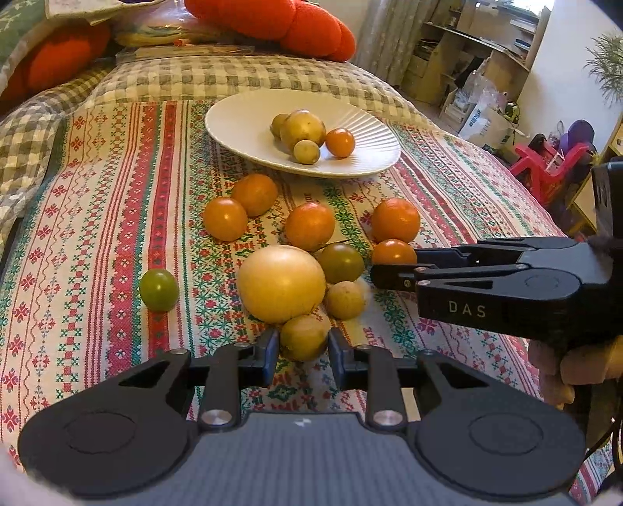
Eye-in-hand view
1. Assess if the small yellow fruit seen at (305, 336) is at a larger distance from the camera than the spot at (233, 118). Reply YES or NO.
NO
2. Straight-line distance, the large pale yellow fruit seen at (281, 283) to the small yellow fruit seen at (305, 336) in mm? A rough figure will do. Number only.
31
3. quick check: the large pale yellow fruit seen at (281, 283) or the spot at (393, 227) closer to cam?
large pale yellow fruit seen at (281, 283)
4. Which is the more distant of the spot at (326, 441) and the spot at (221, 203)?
spot at (221, 203)
